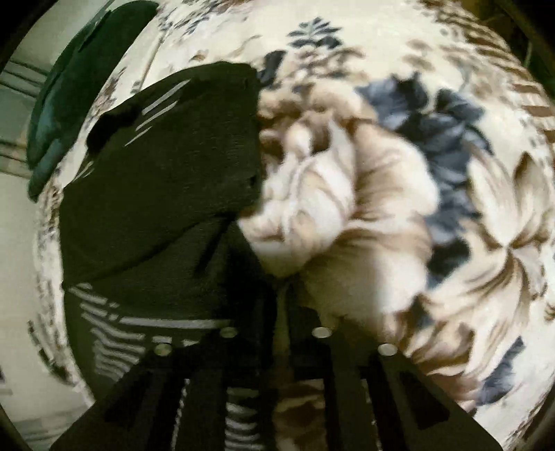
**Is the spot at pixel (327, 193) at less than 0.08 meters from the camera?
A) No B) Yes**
A

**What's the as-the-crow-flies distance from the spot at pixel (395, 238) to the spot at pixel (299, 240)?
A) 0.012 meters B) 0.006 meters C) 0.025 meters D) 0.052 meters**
D

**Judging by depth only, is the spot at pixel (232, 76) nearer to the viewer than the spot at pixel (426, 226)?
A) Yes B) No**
B

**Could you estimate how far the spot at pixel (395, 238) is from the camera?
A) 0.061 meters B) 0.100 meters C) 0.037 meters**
B

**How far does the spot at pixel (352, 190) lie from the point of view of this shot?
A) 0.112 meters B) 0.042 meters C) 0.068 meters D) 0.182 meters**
A

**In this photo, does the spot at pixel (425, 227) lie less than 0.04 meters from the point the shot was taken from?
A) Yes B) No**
B

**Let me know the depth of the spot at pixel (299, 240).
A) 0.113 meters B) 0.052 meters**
A

